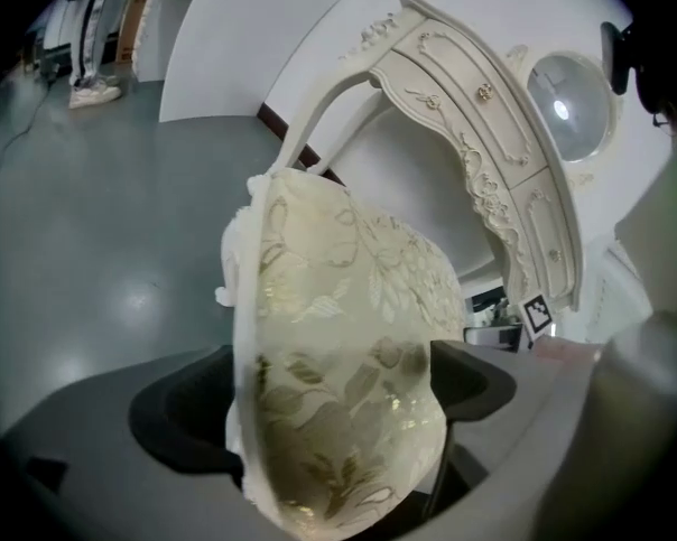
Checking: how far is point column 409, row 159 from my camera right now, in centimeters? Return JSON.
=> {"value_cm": 63.2}
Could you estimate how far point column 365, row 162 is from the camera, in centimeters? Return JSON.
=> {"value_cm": 72.4}
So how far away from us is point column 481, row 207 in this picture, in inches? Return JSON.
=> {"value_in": 12.0}
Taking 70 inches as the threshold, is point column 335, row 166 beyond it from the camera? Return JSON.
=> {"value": false}
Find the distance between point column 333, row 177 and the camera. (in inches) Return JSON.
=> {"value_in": 32.7}
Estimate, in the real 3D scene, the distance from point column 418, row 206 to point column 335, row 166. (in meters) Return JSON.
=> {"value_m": 0.468}
